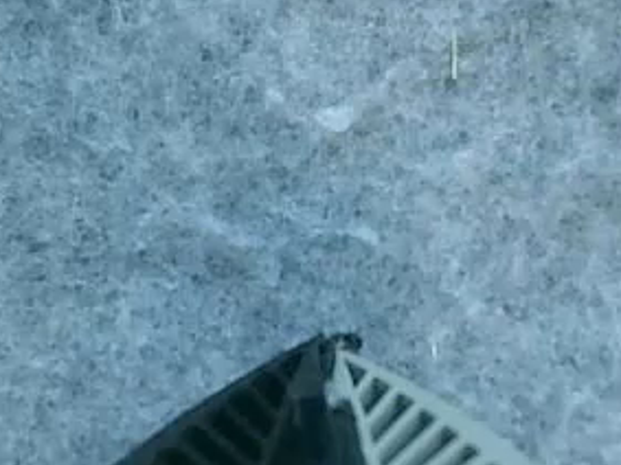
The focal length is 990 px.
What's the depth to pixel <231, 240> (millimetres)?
The camera is 143 mm from pixel <231, 240>.
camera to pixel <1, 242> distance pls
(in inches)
Looks like 6.0 in.
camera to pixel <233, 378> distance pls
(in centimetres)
About 14.1 cm.
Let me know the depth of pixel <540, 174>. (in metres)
Looks like 0.132 m.
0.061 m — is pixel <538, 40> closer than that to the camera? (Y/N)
N
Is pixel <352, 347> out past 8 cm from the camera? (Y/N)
Y
